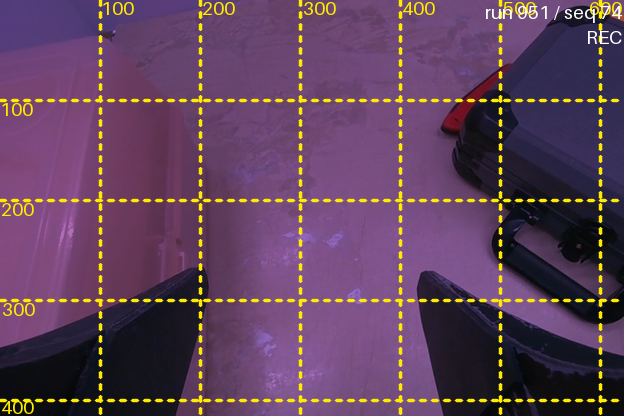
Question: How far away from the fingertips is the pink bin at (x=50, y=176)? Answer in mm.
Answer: 222 millimetres

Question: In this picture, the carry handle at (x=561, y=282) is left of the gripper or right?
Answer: right

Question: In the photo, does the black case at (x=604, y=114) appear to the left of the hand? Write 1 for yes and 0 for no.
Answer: 0

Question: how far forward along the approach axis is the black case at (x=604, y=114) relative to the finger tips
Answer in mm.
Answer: 225 millimetres

